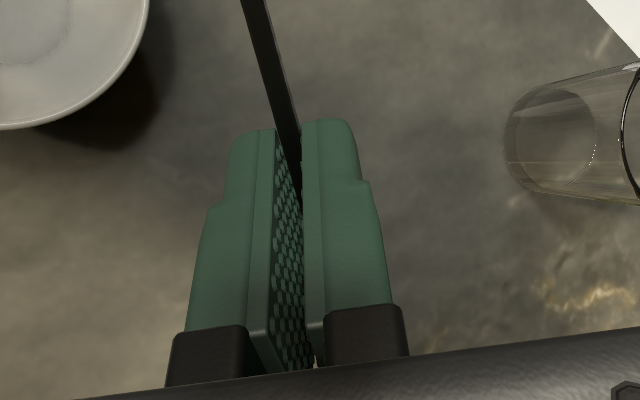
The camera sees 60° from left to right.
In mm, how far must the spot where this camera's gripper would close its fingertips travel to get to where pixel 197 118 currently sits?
167

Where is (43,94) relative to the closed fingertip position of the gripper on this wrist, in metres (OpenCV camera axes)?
(-0.114, -0.042, 0.103)

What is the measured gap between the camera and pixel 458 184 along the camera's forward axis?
0.343 meters

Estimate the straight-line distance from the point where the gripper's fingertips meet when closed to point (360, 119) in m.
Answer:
0.191

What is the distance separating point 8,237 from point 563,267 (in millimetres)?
336

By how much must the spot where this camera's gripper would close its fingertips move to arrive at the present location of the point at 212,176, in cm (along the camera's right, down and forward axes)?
(-5.3, -0.9, 15.6)

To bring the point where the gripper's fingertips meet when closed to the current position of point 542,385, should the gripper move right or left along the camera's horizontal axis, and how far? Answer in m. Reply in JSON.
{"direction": "right", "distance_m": 0.028}

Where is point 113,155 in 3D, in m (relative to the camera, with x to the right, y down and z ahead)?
(-0.101, -0.022, 0.269)

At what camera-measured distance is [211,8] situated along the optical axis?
28.2cm

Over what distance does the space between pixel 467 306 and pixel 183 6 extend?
9.59 inches

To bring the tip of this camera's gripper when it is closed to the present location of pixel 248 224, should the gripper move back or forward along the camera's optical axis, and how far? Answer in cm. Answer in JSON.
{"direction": "back", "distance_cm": 3.4}

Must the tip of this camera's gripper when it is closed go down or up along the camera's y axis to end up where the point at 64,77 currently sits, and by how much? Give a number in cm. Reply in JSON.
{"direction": "up", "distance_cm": 5.1}

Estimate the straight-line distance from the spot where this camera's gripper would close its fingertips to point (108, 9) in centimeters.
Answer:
16.4

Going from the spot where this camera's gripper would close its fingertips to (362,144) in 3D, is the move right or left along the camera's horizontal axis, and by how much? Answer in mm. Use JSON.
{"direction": "right", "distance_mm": 28}

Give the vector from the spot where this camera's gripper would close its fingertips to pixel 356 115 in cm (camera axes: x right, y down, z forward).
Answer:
(2.4, -4.5, 18.3)

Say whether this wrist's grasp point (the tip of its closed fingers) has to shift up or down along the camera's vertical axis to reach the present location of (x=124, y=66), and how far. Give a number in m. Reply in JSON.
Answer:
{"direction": "up", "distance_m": 0.049}

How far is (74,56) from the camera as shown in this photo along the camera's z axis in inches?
9.67

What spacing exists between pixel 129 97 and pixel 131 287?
0.310ft

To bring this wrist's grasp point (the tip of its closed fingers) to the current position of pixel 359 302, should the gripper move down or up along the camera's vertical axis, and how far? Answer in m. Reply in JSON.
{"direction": "down", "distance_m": 0.018}

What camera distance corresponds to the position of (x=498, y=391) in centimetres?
6.1
